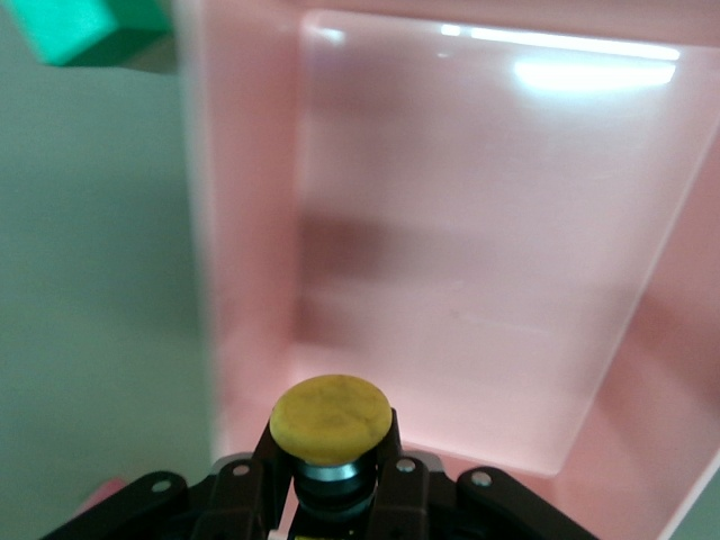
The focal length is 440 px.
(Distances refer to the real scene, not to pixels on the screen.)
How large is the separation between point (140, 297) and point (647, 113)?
368 mm

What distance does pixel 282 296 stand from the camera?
306 mm

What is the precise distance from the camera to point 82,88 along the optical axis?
0.938 ft

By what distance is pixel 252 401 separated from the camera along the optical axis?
296 mm

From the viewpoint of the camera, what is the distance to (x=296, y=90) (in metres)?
0.253

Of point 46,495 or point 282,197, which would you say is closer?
point 282,197

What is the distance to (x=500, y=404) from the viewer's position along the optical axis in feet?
1.038

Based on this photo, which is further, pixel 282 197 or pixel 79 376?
pixel 79 376

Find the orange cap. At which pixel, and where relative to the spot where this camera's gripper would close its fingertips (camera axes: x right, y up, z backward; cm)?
[331,419], offset (0.1, 1.3, 2.5)

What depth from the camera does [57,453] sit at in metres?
0.484

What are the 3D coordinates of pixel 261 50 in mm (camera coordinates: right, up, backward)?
(-49, 107, -209)

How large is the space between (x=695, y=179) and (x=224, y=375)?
27.4cm

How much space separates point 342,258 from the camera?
29.5cm

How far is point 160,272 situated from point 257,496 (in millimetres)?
274

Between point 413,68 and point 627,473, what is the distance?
0.253m

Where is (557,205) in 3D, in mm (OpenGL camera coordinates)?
(111, 38, -248)

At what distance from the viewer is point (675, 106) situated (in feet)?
0.704

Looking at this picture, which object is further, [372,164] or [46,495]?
[46,495]
